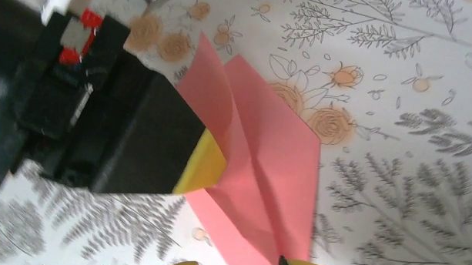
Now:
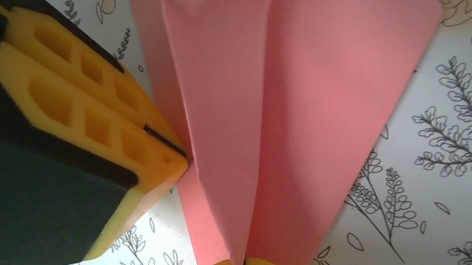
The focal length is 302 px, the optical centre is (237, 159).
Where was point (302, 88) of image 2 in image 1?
[272, 180]
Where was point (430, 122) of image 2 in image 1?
[334, 188]
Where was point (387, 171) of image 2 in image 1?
[320, 215]
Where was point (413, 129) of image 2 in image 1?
[327, 193]
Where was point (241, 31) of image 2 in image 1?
[237, 156]
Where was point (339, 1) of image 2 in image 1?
[282, 138]
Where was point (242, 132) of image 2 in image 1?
[245, 206]
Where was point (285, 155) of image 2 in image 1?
[269, 215]
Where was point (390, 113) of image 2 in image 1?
[315, 187]
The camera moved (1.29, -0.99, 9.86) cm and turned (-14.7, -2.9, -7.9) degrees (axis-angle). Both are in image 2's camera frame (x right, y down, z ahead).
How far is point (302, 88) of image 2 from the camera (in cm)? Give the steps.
Match in image 1: (272, 180)
Lens distortion: small
Without the rotation = (272, 180) rotated by (14.7, 2.9, 7.9) degrees = (290, 108)
Shift in y = 108 − 88 = 20 px
Pixels from centre = 108 − 159 = -51 px
Depth = (focal length × move down − pixels from centre × move ahead) ÷ shift = (302 × (-0.99) − (-51) × 9.86) ÷ 20 = (-298.98 − (-502.86)) ÷ 20 = 203.88 ÷ 20 = 10.2 cm
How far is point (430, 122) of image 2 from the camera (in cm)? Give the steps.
Match in image 1: (334, 188)
Lens distortion: small
Without the rotation = (334, 188) rotated by (14.7, 2.9, 7.9) degrees = (352, 125)
Shift in x = 352 − 430 = -78 px
Pixels from centre = 352 − 237 = 115 px
Depth = (focal length × move right − pixels from centre × move ahead) ÷ shift = (302 × 1.29 − 115 × 9.86) ÷ (-78) = (389.58 − 1133.9) ÷ (-78) = -744.32 ÷ (-78) = 9.5 cm
